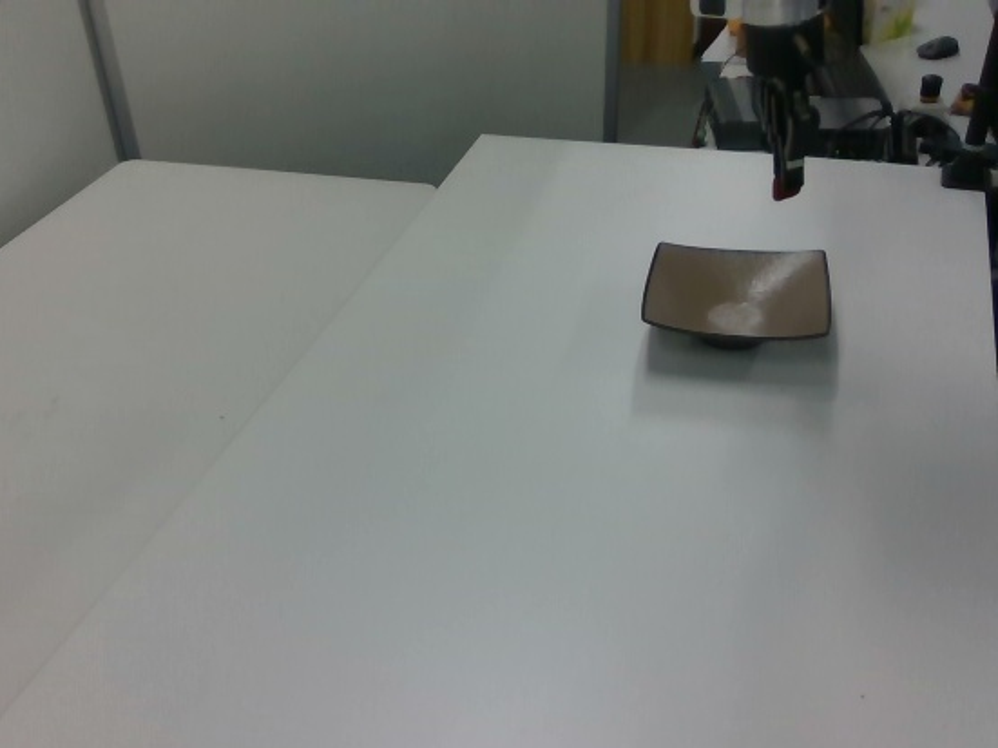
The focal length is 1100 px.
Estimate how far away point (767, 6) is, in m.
1.05
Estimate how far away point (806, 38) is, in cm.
107.0
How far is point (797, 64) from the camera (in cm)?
108.2
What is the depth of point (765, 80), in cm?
110.3
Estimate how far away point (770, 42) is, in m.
1.08
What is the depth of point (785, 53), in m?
1.08
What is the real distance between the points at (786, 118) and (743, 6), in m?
0.12
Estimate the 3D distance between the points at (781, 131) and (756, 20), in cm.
12.2
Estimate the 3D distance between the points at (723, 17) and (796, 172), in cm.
18.0
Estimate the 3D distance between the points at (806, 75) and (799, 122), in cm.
4.7
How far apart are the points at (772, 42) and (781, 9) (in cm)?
3.5
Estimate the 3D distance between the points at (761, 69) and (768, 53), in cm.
1.9
